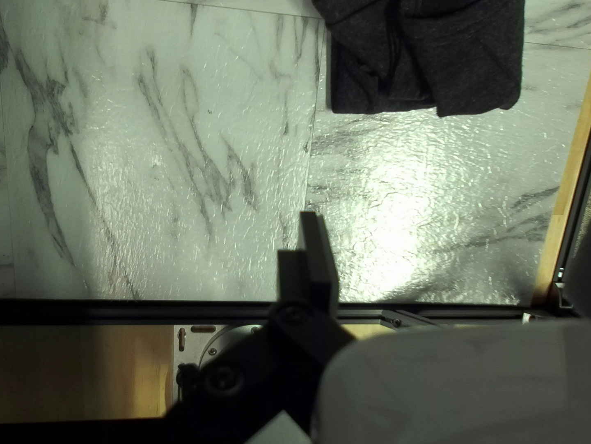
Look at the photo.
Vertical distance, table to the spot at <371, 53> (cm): 4.5
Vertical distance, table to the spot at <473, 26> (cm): 6.8
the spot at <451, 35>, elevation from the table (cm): 7.0
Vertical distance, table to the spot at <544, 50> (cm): 0.0
